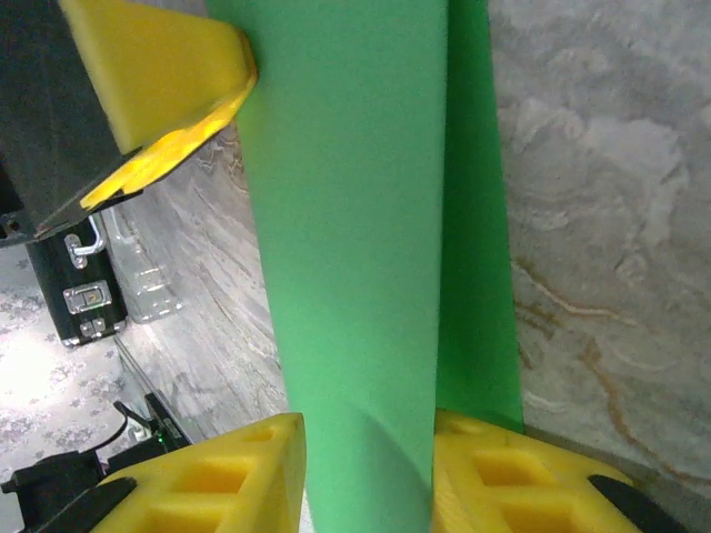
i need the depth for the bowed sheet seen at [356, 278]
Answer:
Depth: 11.5 centimeters.
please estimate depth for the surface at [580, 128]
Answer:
It's about 6.3 centimeters away.
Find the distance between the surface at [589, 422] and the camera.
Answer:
The camera is 7.6 centimeters from the surface at [589, 422].
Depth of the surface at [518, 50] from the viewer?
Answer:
It's 6.7 centimeters away.
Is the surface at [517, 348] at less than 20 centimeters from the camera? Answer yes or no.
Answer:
yes
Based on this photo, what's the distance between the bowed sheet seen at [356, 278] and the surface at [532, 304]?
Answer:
About 4.9 centimeters, straight-line.
